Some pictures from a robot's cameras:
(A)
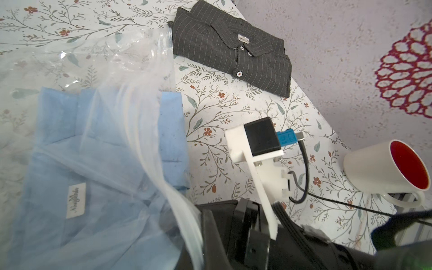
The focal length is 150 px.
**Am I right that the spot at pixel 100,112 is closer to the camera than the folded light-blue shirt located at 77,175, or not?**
No.

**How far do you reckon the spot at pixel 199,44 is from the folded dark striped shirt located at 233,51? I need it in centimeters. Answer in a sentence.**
The real-world distance between the spot at pixel 199,44 and the folded dark striped shirt located at 233,51 is approximately 8.6 cm.

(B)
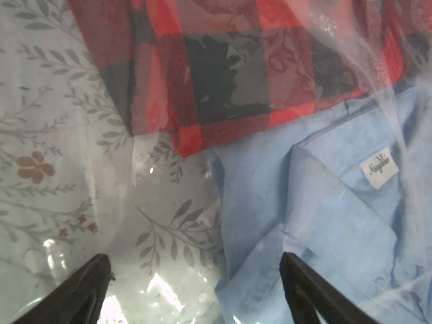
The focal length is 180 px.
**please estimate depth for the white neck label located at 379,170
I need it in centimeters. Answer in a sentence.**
Measured from the camera, the white neck label located at 379,170 is 14.4 cm away.

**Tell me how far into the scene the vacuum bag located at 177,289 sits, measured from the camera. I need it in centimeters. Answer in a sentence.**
The vacuum bag located at 177,289 has a depth from the camera of 10.4 cm.

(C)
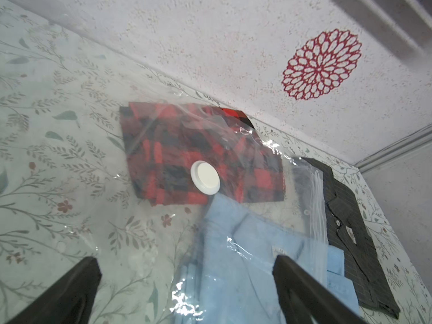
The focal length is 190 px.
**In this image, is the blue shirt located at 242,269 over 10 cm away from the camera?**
Yes.

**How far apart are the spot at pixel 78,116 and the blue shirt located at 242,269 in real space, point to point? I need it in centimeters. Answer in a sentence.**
The 3D distance between the spot at pixel 78,116 and the blue shirt located at 242,269 comes to 31.6 cm.

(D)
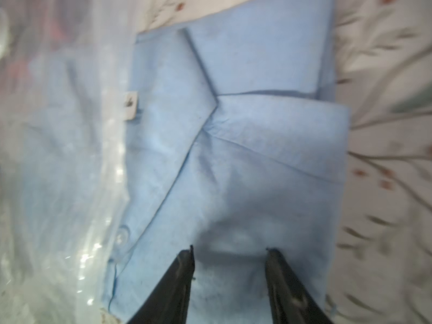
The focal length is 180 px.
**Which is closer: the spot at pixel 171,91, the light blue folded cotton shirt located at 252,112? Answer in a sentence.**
Between the spot at pixel 171,91 and the light blue folded cotton shirt located at 252,112, the lens is nearest to the light blue folded cotton shirt located at 252,112.

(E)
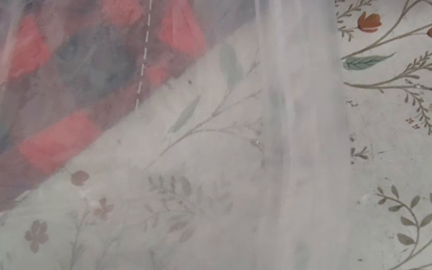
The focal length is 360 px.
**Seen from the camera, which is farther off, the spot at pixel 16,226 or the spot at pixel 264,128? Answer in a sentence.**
Of the spot at pixel 16,226 and the spot at pixel 264,128, the one sitting further away is the spot at pixel 16,226.

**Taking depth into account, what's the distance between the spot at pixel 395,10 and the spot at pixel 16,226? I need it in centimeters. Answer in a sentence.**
The vector from the spot at pixel 395,10 to the spot at pixel 16,226 has a length of 23.3 cm.

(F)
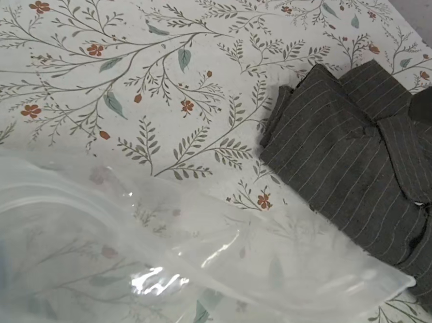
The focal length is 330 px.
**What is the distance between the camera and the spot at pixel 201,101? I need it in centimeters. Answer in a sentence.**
In camera coordinates, the spot at pixel 201,101 has a depth of 31.4 cm.

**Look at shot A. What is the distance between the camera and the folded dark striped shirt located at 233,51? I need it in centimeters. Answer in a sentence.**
By my estimate, the folded dark striped shirt located at 233,51 is 35.8 cm from the camera.

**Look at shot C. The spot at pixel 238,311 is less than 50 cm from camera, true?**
Yes.

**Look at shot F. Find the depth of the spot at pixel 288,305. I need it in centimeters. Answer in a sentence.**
The estimated depth of the spot at pixel 288,305 from the camera is 24.3 cm.

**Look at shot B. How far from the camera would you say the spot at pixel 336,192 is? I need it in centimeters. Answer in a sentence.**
In camera coordinates, the spot at pixel 336,192 has a depth of 12.4 cm.

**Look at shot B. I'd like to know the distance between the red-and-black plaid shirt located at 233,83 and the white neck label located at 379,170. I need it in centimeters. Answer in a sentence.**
The direct distance between the red-and-black plaid shirt located at 233,83 and the white neck label located at 379,170 works out to 12.5 cm.

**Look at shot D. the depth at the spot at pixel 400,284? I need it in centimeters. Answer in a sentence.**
Measured from the camera, the spot at pixel 400,284 is 7.5 cm away.

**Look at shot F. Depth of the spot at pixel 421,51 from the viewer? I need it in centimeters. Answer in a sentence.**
The spot at pixel 421,51 lies at roughly 44.5 cm from the camera.

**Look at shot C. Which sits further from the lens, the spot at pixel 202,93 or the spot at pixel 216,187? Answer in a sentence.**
Given the spot at pixel 216,187 and the spot at pixel 202,93, the farther one from the lens is the spot at pixel 202,93.

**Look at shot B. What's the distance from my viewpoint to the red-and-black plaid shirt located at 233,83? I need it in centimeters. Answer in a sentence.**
The camera sees the red-and-black plaid shirt located at 233,83 at a depth of 10.5 cm.

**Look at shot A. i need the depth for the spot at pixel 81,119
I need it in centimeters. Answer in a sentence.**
The image puts the spot at pixel 81,119 at a depth of 21.0 cm.

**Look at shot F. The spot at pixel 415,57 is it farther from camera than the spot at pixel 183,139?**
Yes.

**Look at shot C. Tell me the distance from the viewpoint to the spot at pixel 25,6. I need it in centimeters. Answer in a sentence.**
By my estimate, the spot at pixel 25,6 is 31.1 cm from the camera.

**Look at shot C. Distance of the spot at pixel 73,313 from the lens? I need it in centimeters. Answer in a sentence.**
The image puts the spot at pixel 73,313 at a depth of 6.6 cm.

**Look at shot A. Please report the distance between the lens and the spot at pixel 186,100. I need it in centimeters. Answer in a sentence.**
The depth of the spot at pixel 186,100 is 29.0 cm.

